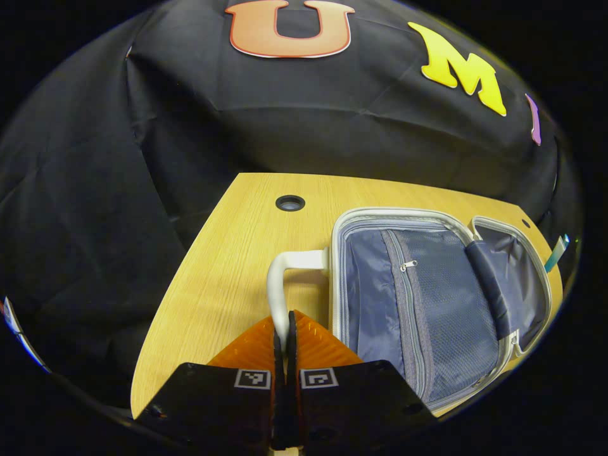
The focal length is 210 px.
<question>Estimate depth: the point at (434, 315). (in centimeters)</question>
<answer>14.1</answer>
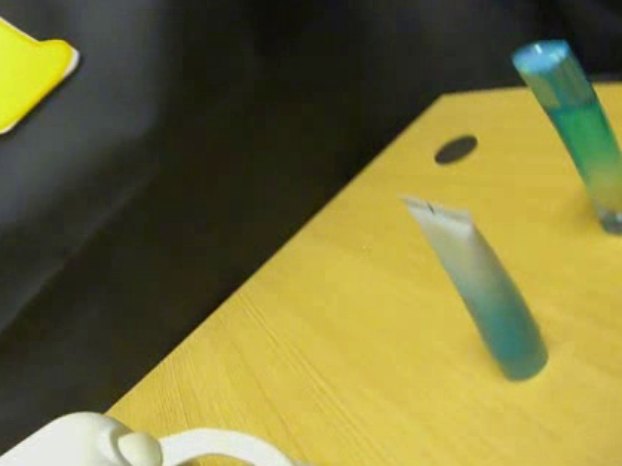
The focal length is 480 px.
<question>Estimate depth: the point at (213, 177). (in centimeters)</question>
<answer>52.2</answer>
